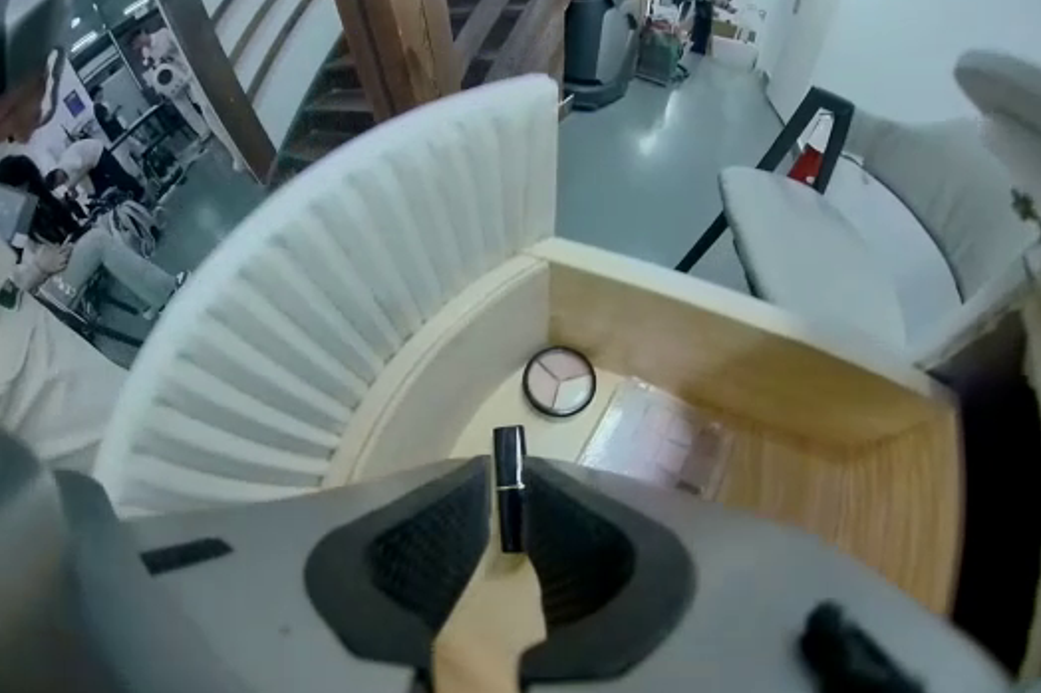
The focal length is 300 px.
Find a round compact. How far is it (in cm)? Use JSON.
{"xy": [559, 382], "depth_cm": 19.8}
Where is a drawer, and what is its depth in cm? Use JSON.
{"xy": [740, 340], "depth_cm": 12.2}
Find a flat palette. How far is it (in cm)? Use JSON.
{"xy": [654, 445], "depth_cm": 17.7}
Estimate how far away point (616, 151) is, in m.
1.317
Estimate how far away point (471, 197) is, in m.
0.101
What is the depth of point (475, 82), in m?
0.908
